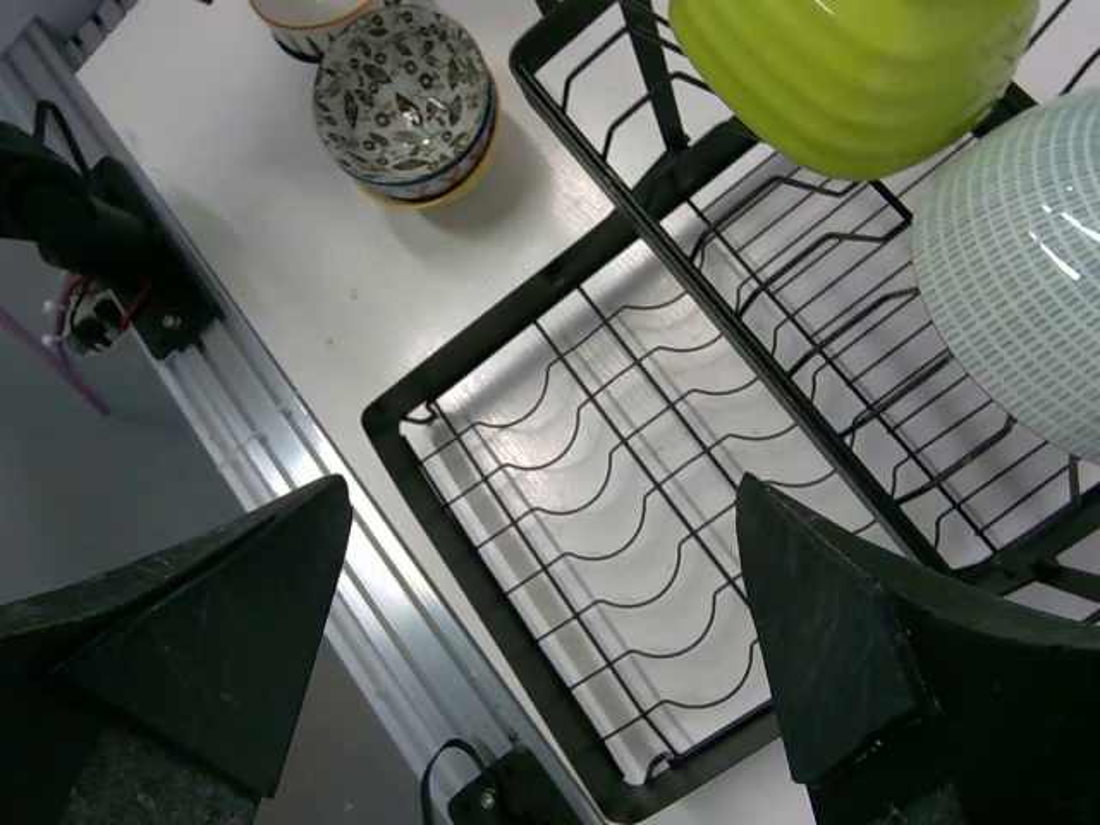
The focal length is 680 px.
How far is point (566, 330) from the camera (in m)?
0.452
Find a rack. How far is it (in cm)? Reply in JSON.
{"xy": [734, 327], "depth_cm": 19.6}
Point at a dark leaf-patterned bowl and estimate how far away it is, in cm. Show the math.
Position in the image: (403, 86)
Edges: (321, 135), (481, 55)
Apparent span = √((481 − 321)² + (135 − 55)²) = 179 px
Actual span ≈ 11.8 cm
Depth = focal length × actual span ÷ apparent span = 680 × 11.8 ÷ 179 = 44.8 cm
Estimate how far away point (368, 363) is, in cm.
51.4
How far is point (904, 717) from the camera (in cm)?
7.4
